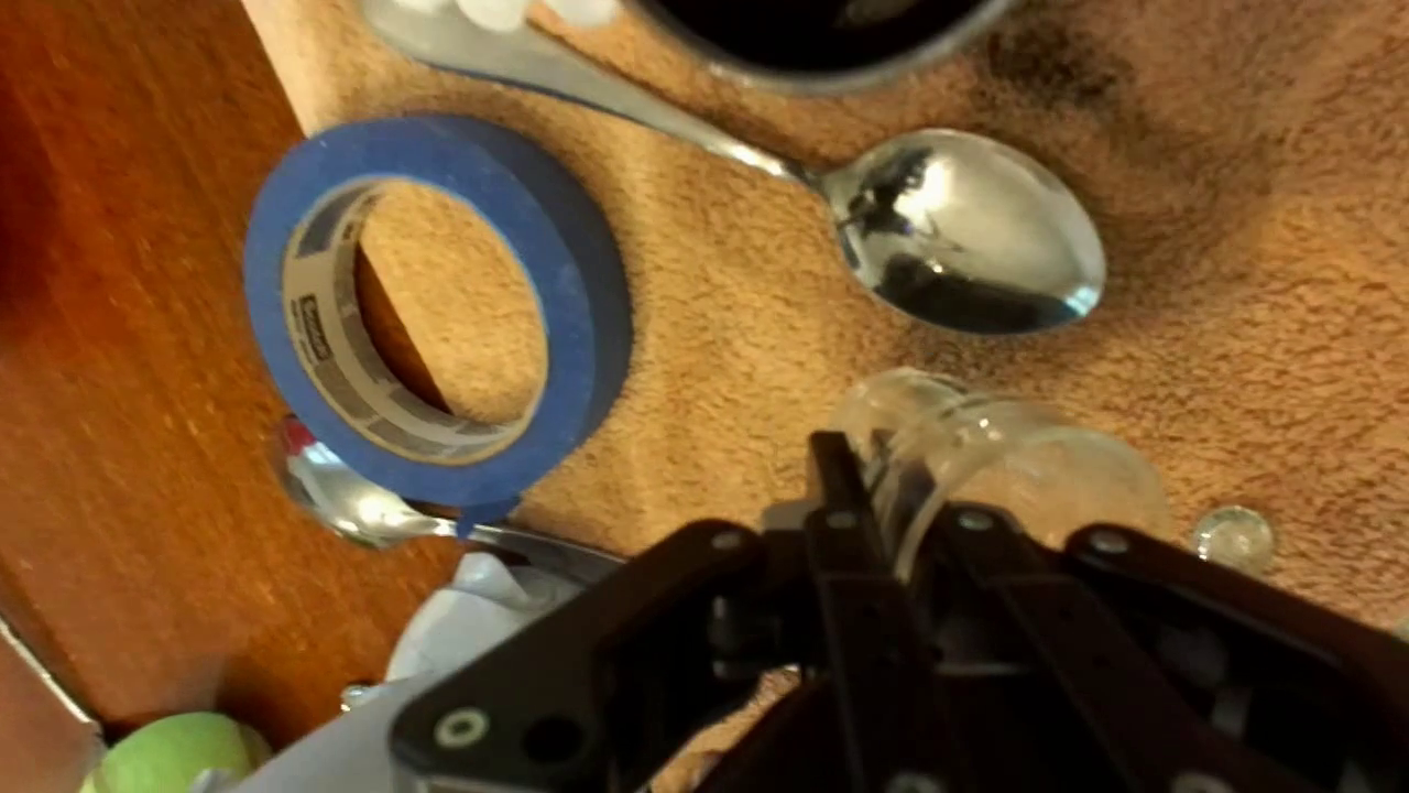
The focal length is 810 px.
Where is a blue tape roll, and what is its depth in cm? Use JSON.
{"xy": [452, 460], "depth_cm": 22.8}
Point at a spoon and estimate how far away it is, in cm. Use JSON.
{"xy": [971, 243], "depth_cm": 18.3}
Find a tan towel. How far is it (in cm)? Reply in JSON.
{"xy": [1211, 111], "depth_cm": 17.6}
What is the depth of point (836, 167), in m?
0.198
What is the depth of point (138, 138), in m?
0.253
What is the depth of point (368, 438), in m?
0.234
